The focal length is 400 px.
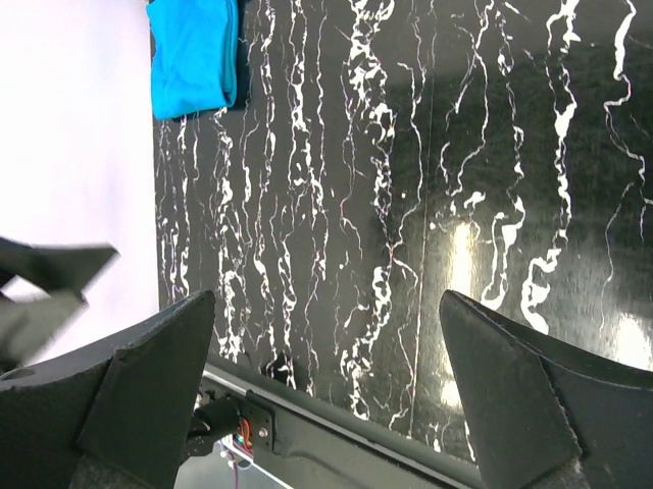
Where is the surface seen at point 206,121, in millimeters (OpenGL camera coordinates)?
(-209, 215, -671)

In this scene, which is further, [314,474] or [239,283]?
[239,283]

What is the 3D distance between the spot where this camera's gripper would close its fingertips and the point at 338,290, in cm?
37.7

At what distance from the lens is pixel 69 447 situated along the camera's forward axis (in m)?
0.068

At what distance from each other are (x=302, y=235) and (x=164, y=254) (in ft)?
1.247

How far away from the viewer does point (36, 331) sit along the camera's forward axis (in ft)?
0.929

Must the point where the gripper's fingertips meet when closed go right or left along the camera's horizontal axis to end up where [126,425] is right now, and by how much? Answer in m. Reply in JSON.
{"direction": "left", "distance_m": 0.043}

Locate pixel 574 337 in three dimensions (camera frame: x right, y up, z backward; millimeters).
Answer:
(220, -80, -356)

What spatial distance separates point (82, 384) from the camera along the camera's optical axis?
0.234ft

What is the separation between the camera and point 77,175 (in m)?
0.724

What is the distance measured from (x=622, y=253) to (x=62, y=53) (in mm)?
865

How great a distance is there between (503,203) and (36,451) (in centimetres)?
39.5

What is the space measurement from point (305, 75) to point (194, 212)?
0.329m

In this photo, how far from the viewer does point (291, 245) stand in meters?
0.570

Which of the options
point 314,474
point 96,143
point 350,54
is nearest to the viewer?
point 350,54

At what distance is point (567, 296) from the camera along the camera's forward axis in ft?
1.172

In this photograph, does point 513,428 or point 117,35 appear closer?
point 513,428

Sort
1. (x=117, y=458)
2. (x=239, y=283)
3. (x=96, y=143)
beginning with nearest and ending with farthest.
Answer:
(x=117, y=458)
(x=239, y=283)
(x=96, y=143)

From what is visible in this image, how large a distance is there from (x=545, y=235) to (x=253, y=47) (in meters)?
0.475

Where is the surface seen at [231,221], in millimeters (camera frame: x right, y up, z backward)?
(-163, 45, -653)

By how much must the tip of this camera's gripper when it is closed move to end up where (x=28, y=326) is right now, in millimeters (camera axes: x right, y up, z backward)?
(-213, -36, -132)

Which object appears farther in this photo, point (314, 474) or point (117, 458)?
point (314, 474)

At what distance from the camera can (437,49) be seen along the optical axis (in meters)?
0.412

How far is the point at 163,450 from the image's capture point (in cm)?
10.5

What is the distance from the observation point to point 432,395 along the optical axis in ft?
1.482

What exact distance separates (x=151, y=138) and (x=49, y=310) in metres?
0.596

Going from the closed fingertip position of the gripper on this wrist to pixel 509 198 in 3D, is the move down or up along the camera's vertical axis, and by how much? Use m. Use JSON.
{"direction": "up", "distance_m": 0.068}
